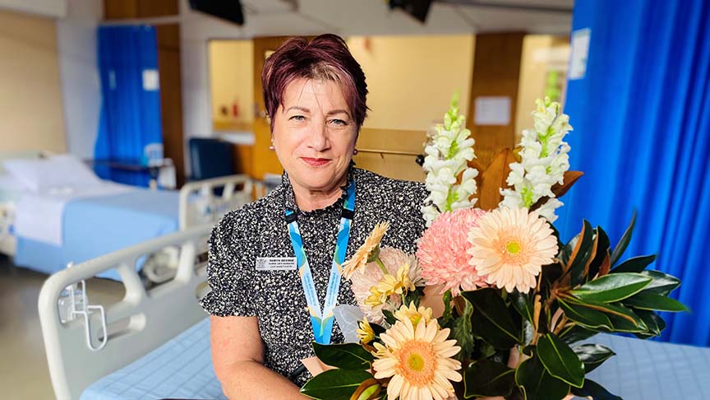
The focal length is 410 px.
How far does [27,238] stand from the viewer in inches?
135

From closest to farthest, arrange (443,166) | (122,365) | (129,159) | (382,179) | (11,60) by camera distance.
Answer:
(443,166), (382,179), (122,365), (11,60), (129,159)

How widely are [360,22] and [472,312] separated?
484cm

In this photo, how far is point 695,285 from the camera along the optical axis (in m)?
1.77

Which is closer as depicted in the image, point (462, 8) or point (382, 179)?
point (382, 179)

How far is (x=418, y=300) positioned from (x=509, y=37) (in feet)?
14.7

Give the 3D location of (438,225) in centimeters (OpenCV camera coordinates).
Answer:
(10, 3, 52)

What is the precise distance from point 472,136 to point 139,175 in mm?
5822

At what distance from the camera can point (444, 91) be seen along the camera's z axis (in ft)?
17.6

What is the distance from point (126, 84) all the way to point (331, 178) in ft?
17.9

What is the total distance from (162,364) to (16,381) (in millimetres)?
1508

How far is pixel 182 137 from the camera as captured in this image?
5.88m

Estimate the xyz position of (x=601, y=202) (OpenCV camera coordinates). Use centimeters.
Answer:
(108, 1, 181)

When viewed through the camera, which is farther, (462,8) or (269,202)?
(462,8)

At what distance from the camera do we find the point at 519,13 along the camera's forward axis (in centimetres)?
431

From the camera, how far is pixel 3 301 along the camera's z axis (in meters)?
3.12

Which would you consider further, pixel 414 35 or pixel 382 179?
pixel 414 35

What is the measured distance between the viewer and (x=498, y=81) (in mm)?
4531

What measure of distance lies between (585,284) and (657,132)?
157cm

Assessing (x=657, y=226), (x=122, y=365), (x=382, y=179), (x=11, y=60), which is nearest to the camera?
(x=382, y=179)

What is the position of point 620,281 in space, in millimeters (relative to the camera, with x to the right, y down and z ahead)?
(310, 95, 484)

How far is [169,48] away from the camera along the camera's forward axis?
17.9 feet

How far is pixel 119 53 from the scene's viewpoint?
525 cm
